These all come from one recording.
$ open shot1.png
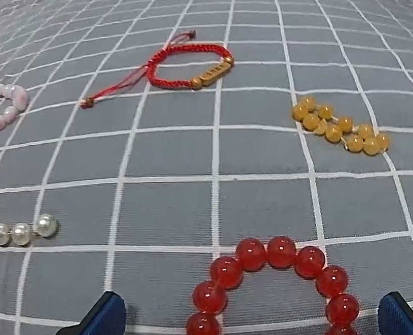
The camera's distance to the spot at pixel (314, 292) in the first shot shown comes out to 4.8 inches.
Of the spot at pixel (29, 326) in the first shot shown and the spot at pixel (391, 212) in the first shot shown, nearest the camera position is the spot at pixel (29, 326) in the first shot shown.
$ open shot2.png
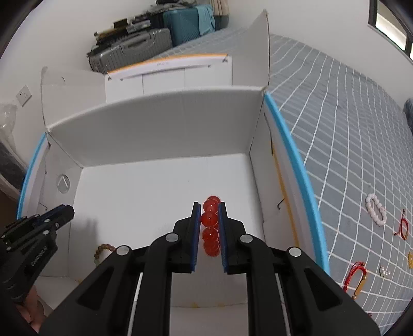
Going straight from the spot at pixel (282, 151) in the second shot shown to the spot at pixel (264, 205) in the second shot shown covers 3.5 inches.
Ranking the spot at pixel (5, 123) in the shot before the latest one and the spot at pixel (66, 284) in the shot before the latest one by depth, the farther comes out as the spot at pixel (5, 123) in the shot before the latest one.
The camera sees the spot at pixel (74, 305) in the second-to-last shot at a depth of 4.9 inches.
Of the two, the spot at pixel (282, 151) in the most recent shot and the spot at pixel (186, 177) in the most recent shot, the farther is the spot at pixel (186, 177) in the most recent shot.
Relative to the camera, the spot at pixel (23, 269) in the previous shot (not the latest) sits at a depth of 5.3 inches.
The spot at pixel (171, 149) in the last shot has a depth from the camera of 9.3 inches.
